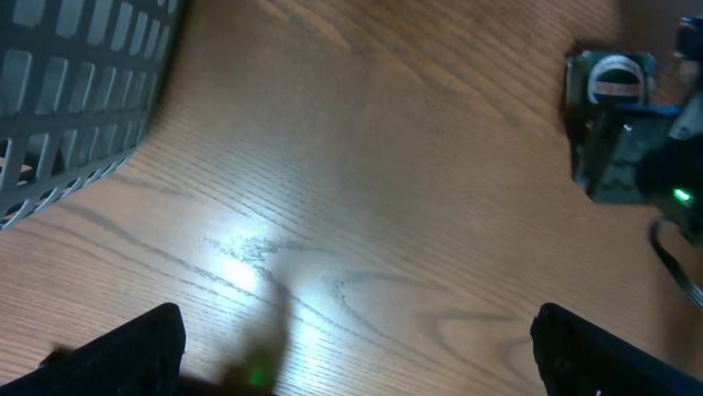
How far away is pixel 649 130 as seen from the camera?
235 mm

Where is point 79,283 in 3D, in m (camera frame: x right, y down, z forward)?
(-0.270, 0.085, 0.358)

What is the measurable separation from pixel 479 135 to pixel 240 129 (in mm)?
227

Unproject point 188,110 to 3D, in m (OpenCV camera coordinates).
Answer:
(-0.148, -0.079, 0.328)

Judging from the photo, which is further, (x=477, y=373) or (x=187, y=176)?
(x=477, y=373)

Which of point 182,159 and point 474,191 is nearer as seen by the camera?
point 182,159

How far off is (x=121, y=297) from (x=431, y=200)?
32.7 cm

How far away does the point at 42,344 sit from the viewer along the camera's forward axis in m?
0.37

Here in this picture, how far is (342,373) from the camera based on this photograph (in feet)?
1.31

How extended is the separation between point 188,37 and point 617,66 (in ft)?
1.21

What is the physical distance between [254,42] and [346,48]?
8.2cm

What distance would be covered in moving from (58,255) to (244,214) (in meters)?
0.18

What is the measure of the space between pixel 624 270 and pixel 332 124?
1.173ft

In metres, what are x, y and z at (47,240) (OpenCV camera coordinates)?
(-0.293, 0.041, 0.347)

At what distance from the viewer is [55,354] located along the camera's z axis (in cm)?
37.4

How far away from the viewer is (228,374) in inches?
15.41

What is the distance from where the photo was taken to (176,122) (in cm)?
33.0

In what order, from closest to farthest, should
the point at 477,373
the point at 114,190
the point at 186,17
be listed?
1. the point at 186,17
2. the point at 114,190
3. the point at 477,373

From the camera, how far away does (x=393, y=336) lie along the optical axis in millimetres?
393

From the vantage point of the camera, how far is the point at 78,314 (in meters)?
0.37

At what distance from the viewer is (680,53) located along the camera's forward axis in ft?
0.74

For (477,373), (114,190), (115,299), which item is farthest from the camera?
(477,373)

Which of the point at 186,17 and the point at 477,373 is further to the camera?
the point at 477,373
